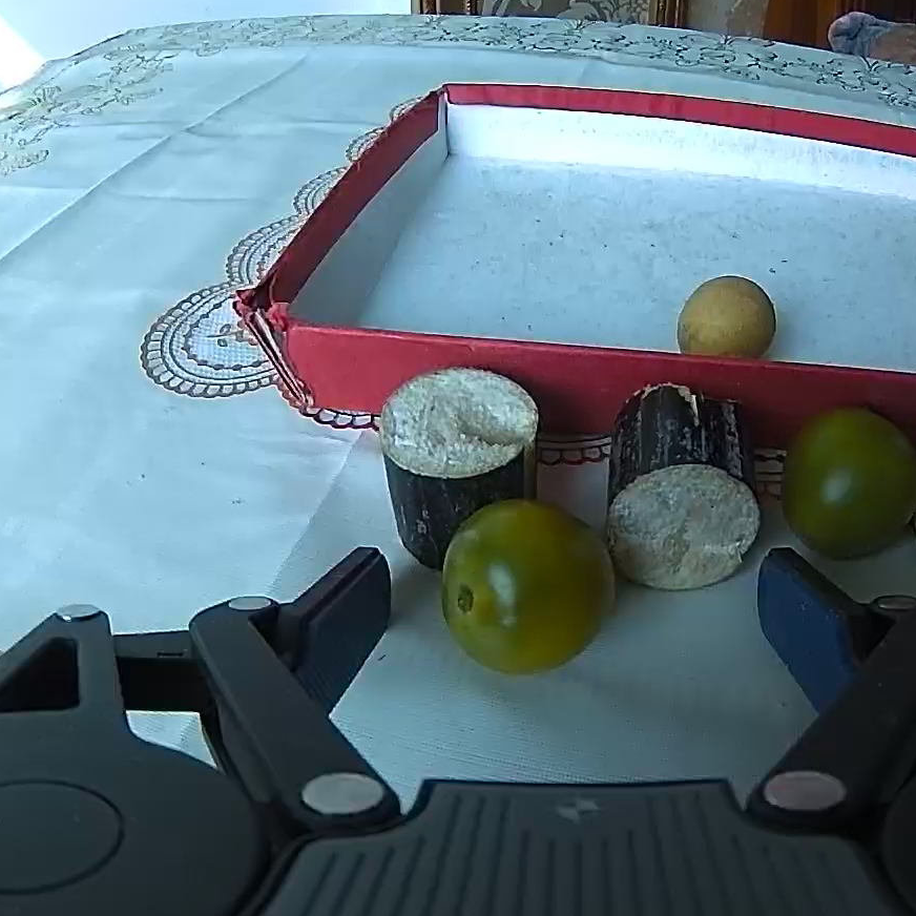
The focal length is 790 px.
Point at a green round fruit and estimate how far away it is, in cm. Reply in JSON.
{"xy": [528, 577], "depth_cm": 13.9}
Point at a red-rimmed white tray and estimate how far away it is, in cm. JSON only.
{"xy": [534, 235], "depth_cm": 29.5}
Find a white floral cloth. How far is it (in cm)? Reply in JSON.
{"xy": [8, 401], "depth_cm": 20.4}
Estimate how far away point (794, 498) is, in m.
0.174
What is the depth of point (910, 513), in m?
0.172
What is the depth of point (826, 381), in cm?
18.1
